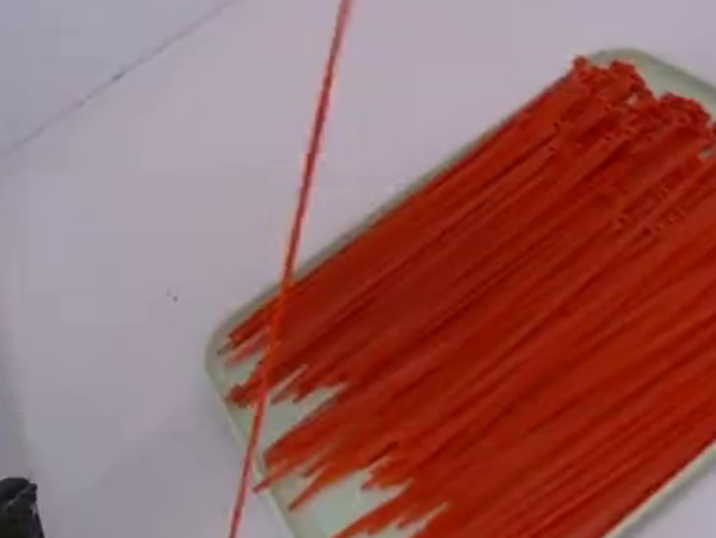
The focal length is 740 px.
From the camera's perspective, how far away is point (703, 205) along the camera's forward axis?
416 mm

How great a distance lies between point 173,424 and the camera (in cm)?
47.6

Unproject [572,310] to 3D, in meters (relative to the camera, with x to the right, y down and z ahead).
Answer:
(0.121, 0.023, 0.409)

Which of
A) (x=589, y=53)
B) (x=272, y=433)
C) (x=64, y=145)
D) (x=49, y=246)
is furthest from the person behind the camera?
(x=64, y=145)

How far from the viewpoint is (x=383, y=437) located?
409 millimetres

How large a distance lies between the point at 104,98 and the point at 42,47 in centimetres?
7.4

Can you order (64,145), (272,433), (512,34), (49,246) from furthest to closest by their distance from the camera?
(64,145), (49,246), (512,34), (272,433)

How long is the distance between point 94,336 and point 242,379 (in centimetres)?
14.7

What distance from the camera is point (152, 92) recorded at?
73.9cm

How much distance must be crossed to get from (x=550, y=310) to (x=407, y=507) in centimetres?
13.3

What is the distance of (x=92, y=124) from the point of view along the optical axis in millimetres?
742

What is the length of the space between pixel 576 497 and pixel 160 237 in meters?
0.383

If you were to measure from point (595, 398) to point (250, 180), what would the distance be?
0.334 m

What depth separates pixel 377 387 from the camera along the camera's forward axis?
42.9 cm

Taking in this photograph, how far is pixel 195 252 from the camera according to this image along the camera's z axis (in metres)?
0.568

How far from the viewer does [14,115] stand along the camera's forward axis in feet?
2.471

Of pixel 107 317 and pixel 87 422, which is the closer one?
pixel 87 422

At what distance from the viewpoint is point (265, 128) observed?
63.3 cm

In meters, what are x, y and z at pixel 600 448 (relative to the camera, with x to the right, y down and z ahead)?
(0.120, 0.089, 0.361)

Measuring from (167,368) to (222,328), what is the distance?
0.150 ft

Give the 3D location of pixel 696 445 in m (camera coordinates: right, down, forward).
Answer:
(0.161, 0.084, 0.343)

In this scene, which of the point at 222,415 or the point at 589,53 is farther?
the point at 589,53

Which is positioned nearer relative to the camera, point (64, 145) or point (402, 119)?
point (402, 119)
